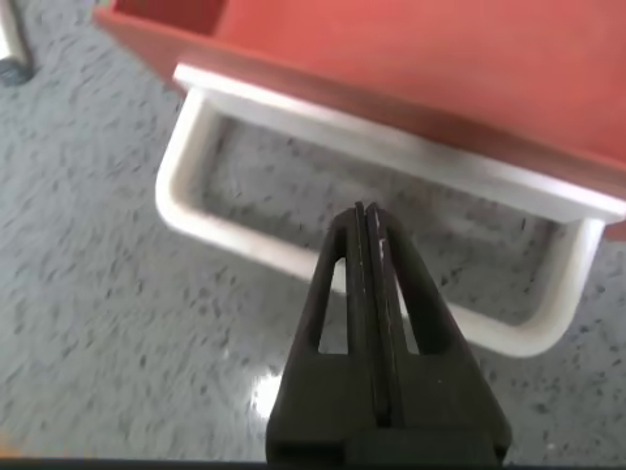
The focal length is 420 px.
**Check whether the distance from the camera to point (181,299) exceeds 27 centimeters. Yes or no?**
no

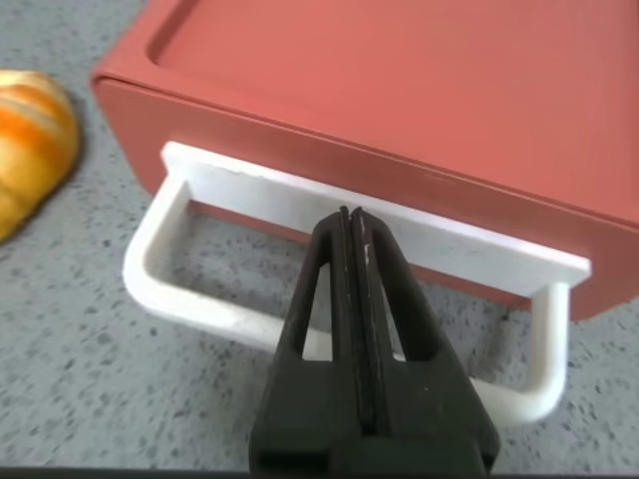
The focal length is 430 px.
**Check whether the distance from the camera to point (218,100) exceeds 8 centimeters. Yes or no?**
yes

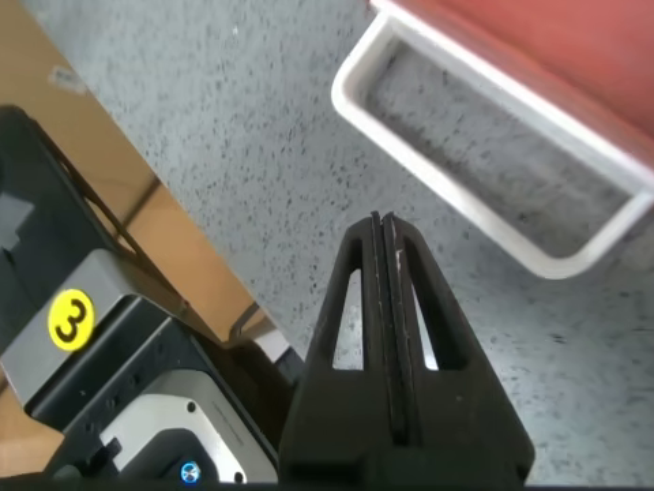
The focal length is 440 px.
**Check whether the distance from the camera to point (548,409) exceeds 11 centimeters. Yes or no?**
yes

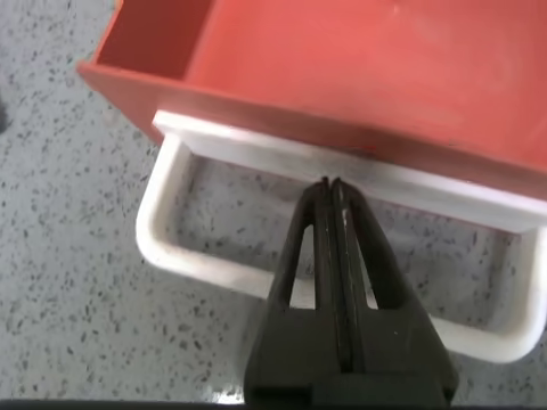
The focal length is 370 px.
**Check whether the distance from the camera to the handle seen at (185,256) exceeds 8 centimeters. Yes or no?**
yes

